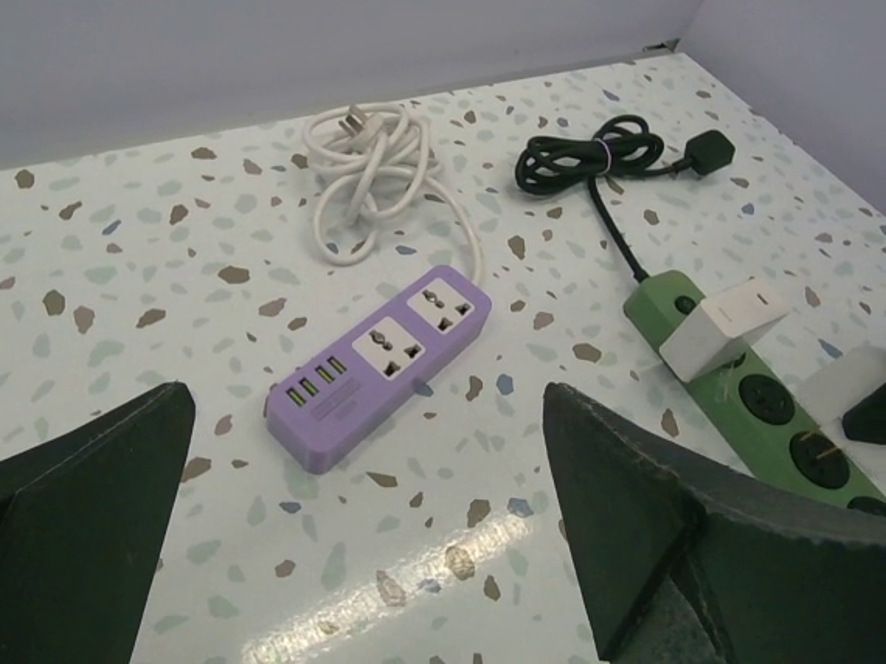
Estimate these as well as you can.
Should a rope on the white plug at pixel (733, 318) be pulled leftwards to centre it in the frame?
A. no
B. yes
B
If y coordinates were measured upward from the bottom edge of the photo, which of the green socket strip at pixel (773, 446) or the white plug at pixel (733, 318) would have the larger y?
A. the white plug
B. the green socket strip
A
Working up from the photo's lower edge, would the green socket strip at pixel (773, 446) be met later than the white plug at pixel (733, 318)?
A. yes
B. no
B
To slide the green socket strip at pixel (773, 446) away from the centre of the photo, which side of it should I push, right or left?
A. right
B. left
B
